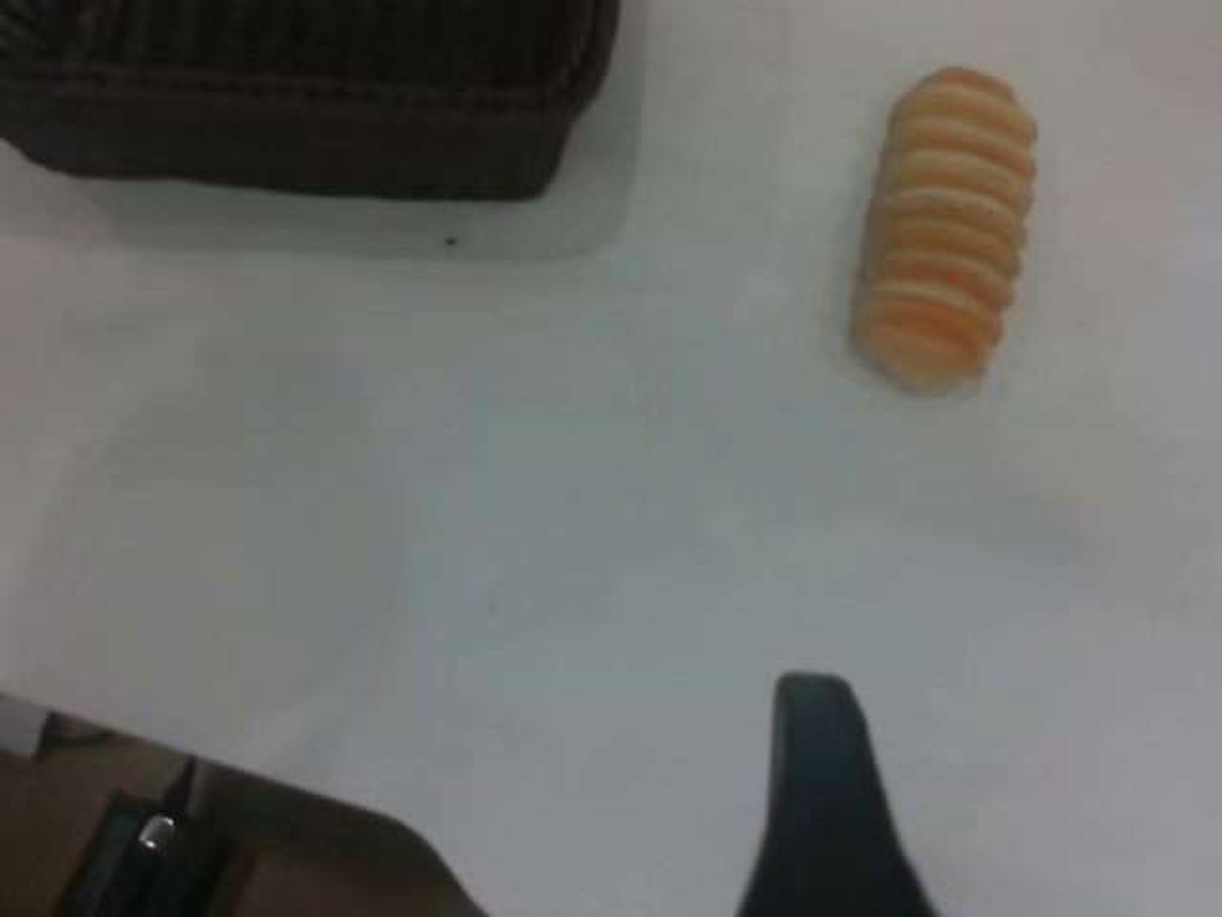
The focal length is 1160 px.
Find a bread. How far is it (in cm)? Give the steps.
Position in the image: (957, 172)
Endpoints: (872, 216), (1024, 243)
Size in pixels = √((1024 − 872)² + (243 − 216)²) = 154 px
Physical size ≈ 6.2 cm
Depth = focal length × physical size ÷ size in pixels = 1160 × 6.2 ÷ 154 = 46.7 cm
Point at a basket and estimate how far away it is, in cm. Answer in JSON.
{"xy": [434, 100], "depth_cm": 42.9}
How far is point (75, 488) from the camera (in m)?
0.49
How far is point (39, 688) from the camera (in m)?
0.46
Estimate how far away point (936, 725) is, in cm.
43.6
